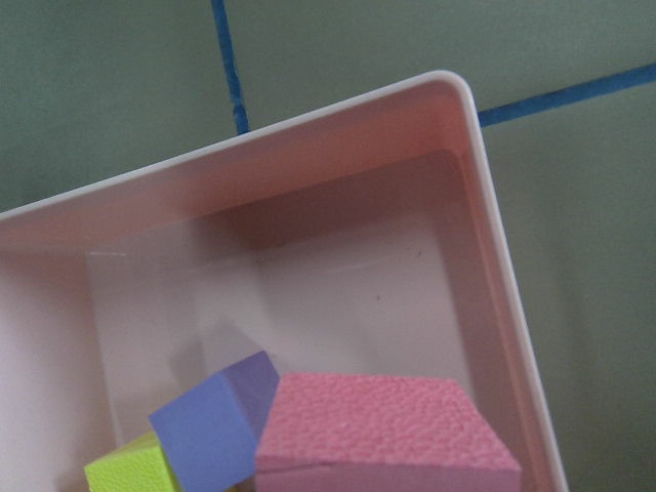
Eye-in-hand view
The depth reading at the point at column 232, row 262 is 13.6 inches.
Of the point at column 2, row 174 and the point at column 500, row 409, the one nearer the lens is the point at column 500, row 409.
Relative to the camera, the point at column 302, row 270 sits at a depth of 12.9 inches.
